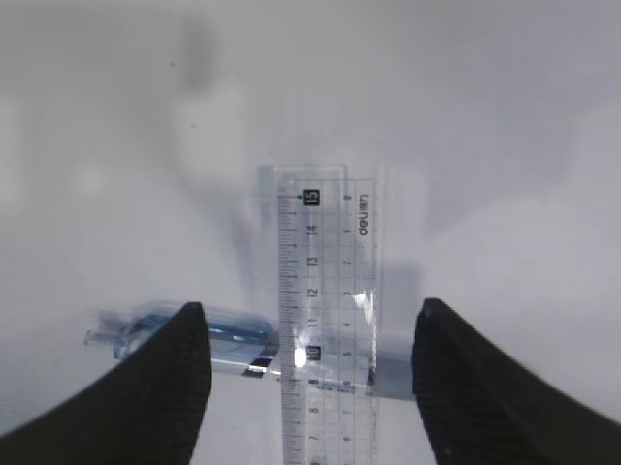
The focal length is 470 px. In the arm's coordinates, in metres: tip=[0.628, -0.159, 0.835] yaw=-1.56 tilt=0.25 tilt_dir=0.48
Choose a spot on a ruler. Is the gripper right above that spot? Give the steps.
Ruler: pixel (328, 291)
Where the gripper would land: (316, 275)
Offset right in the image: about 0.004 m
Offset up in the image: about -0.005 m
Image right, in the arm's axes = (cos(yaw), sin(yaw)) = (cos(-1.56), sin(-1.56)) = (0.011, -1.000)
Image up, in the arm's axes = (-sin(yaw), cos(yaw)) = (1.000, 0.011)
Move = offset right * image right + offset up * image up = 0.004 * (0.011, -1.000) + (-0.005) * (1.000, 0.011) = (-0.005, -0.004) m
Goal = tip + move = (0.628, -0.159) + (-0.005, -0.004) = (0.623, -0.163) m
Length of the move = sqrt((-0.005)^2 + (-0.004)^2) = 0.006 m
Lined up (within 0.02 m)? 0.006 < 0.02, so yes
